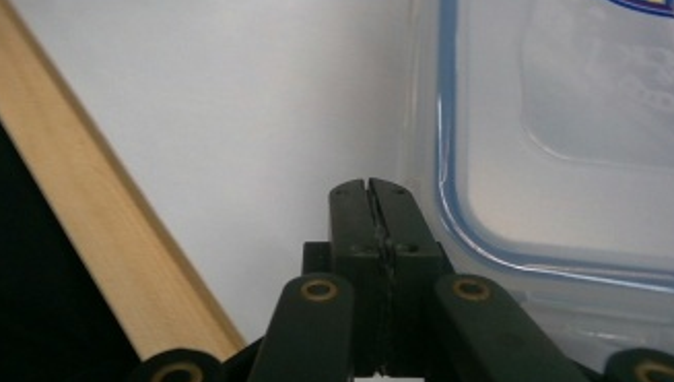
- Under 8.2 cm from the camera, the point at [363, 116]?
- Nope
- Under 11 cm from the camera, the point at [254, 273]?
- Nope
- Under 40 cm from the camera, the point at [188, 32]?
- Yep
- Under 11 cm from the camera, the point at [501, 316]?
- Yep
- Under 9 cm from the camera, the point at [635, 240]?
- Nope
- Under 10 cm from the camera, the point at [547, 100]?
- Nope
